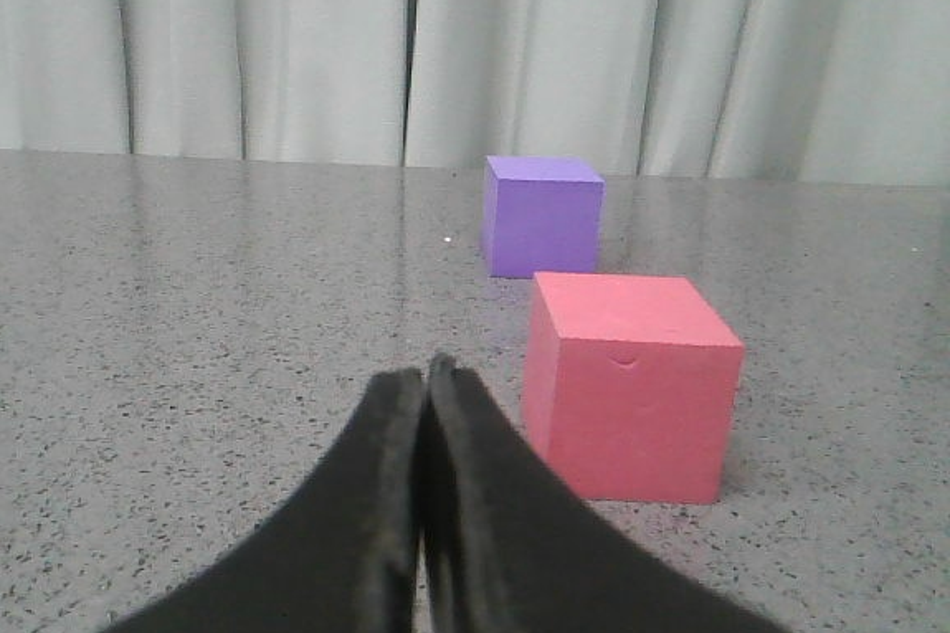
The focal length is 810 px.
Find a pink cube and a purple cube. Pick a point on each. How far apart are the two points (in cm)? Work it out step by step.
Pink cube: at (631, 384), depth ≈ 26.4 cm
Purple cube: at (541, 215), depth ≈ 46.3 cm
Difference in the image plane ≈ 6.0 cm
Depth difference = 46.3 - 26.4 = 19.9 cm
Total distance = √(difference in the image plane² + depth difference²) = √(6.0² + 19.9²) = 20.8 cm
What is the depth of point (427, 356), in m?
0.376
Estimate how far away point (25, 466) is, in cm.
28.3
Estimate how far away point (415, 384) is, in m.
0.112
